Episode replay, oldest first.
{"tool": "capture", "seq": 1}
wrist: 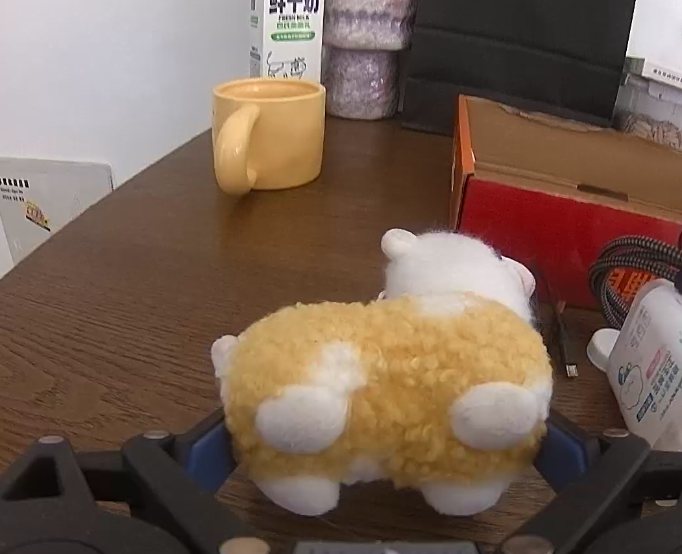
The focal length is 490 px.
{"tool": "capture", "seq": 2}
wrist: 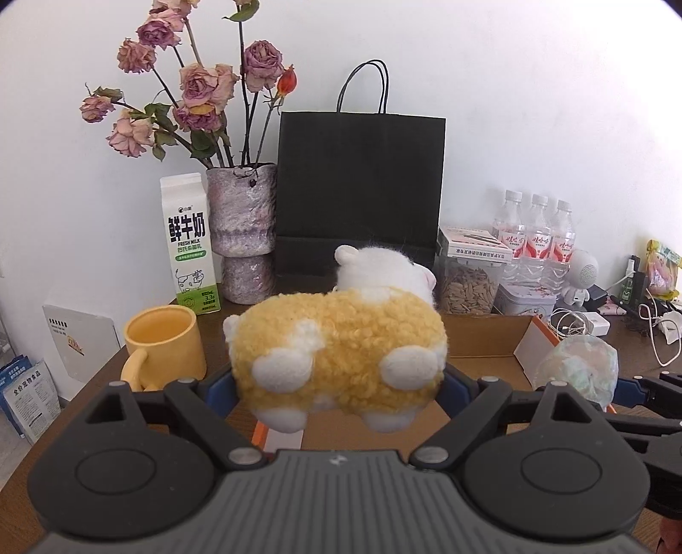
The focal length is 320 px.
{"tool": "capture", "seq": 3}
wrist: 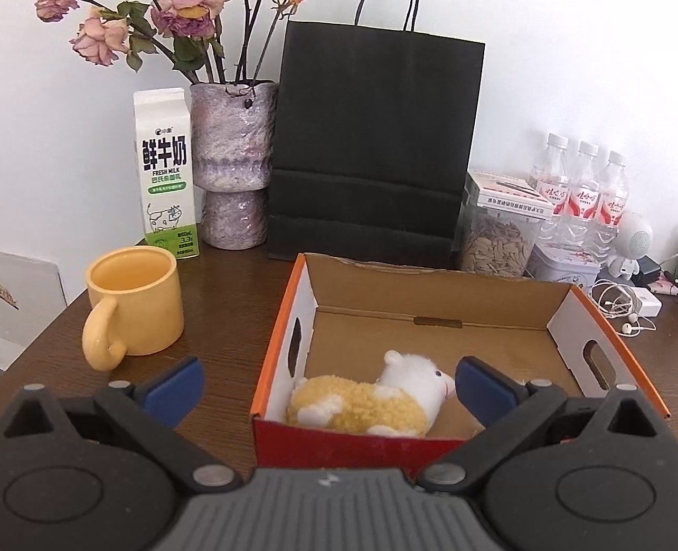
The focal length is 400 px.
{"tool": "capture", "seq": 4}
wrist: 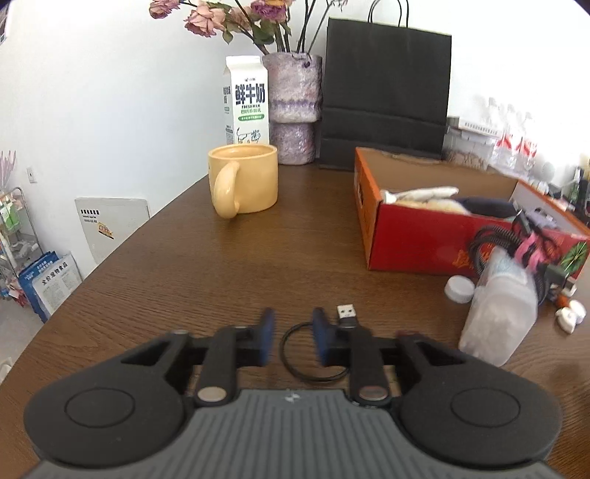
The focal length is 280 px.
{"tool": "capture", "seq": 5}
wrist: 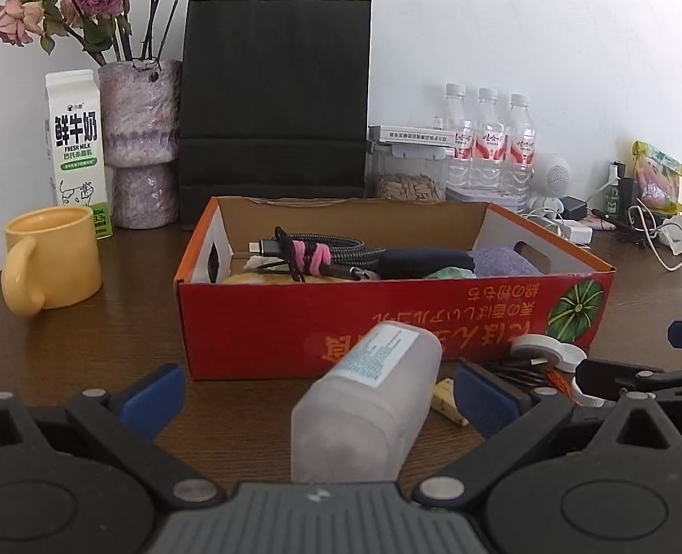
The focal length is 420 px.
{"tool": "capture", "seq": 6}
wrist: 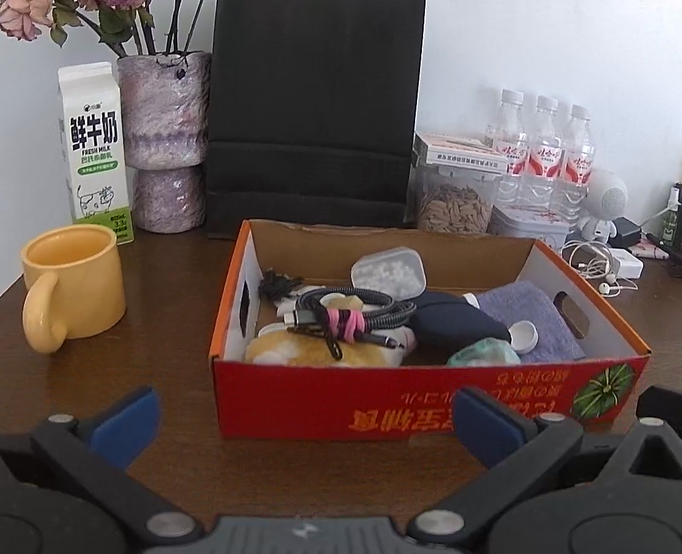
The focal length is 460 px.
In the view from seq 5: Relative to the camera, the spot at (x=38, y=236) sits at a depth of 0.295 meters.
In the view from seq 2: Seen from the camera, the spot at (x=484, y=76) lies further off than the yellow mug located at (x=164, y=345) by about 0.156 meters.
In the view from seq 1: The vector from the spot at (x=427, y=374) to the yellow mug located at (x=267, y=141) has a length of 0.296 meters.
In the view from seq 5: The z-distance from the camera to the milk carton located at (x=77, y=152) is 0.450 meters.
